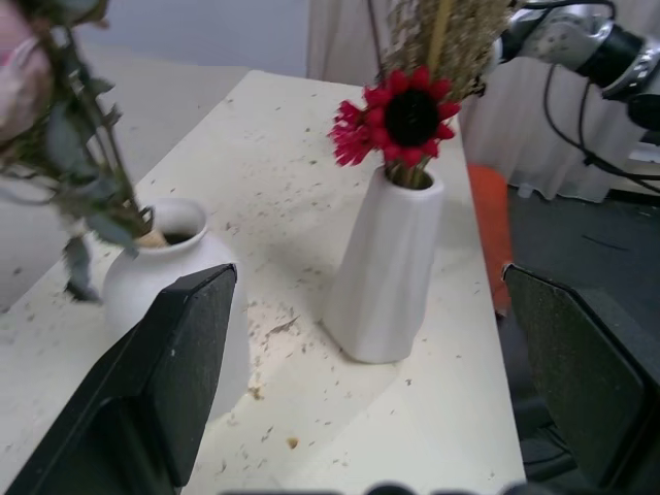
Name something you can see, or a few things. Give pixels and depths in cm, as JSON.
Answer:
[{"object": "small red flower", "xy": [404, 113], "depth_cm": 20.0}]

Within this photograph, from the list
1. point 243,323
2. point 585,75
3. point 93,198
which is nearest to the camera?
point 93,198

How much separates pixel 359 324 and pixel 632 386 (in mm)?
220

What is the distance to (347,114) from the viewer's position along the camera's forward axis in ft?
0.79

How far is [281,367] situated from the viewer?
0.29 metres

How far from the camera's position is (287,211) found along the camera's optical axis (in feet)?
1.43

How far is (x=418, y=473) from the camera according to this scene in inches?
9.74

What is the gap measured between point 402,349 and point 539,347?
0.21 metres

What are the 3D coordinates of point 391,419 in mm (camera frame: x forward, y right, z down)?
(272, 40, 113)

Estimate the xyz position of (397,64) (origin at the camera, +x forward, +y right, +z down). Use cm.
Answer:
(19.9, 3.3, -9.3)

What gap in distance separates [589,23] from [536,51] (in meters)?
0.05

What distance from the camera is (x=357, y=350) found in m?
0.29

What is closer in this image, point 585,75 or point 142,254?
point 142,254

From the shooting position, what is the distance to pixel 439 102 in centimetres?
19.9

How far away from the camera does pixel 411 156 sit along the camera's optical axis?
0.21m

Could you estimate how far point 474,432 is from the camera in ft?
0.89

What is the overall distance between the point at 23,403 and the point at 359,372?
220 millimetres

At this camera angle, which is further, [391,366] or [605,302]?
[391,366]
